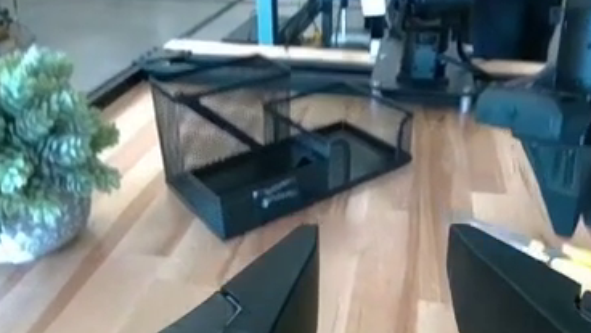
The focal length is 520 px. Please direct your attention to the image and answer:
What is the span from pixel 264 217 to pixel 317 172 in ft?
0.193

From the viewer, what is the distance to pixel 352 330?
318 mm

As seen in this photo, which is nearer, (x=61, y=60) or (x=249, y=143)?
(x=61, y=60)

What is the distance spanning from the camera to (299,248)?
0.299 feet

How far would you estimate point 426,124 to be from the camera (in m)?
0.574

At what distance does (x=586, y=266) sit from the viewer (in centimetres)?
34.7

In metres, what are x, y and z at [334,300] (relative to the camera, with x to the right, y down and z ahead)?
(0.026, 0.087, 0.341)

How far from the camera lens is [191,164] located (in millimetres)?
436

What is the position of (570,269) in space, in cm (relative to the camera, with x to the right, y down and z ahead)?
(19.5, 7.3, 35.1)

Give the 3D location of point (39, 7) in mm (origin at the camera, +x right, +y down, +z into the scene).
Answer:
(-1922, -1202, 4093)

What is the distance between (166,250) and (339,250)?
0.418 ft

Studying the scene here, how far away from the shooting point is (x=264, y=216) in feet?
1.355

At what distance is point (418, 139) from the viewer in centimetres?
54.2

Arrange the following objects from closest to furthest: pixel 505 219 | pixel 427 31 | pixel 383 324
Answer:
pixel 383 324 → pixel 505 219 → pixel 427 31

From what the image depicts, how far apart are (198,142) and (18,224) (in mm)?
141

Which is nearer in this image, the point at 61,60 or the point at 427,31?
the point at 61,60

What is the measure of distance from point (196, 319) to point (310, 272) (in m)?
0.026

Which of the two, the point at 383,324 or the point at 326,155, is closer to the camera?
the point at 383,324

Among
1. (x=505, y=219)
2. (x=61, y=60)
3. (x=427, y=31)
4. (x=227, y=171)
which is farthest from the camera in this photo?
(x=427, y=31)

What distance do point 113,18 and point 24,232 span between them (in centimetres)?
380.5

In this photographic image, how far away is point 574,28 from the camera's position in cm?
27.3

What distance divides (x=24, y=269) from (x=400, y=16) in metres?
0.463

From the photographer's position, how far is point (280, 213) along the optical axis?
1.386ft
